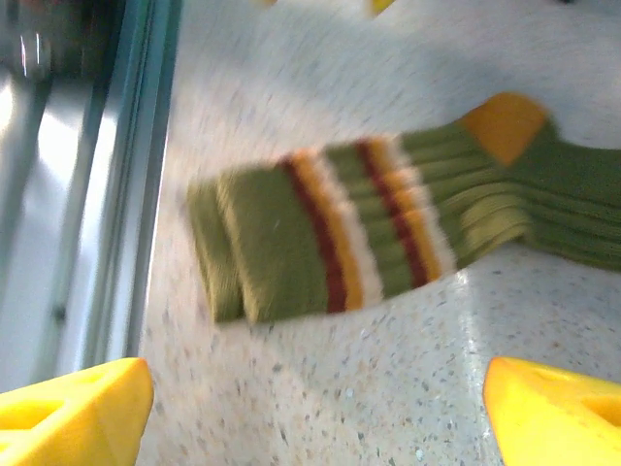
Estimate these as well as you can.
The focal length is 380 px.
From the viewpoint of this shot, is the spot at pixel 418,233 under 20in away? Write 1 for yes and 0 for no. 1
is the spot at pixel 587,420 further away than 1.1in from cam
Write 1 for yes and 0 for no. 1
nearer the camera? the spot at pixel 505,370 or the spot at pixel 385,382 The spot at pixel 505,370, it seems.
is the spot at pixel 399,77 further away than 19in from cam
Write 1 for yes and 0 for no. 0
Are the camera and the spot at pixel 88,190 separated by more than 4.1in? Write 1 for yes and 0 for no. 1
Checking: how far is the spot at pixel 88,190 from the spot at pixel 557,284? That's roughly 10.4in.
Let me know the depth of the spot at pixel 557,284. Roughly 8.5in.
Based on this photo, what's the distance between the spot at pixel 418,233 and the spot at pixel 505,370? My estimate is 4.9in.
